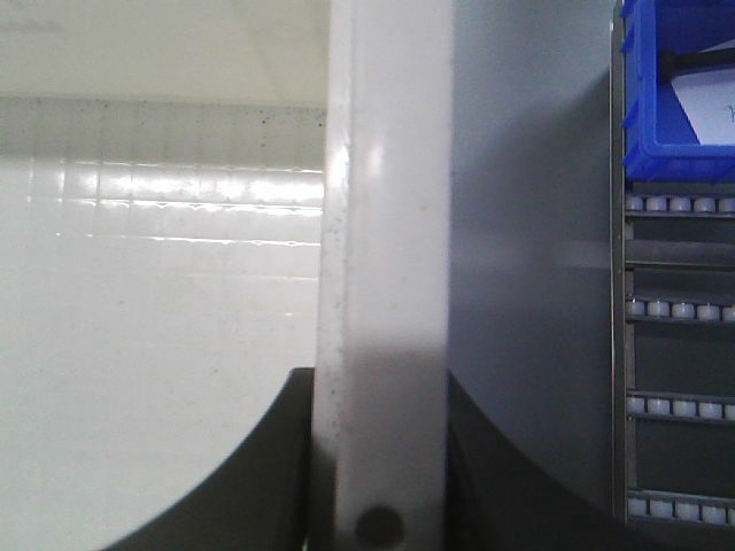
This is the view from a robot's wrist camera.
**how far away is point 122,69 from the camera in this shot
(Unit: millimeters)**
286

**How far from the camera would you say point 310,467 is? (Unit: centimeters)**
8.3

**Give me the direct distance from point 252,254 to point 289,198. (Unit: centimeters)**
3.9

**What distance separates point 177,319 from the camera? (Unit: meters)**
0.288

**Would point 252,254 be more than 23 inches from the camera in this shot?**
no

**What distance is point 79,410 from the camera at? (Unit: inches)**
11.3

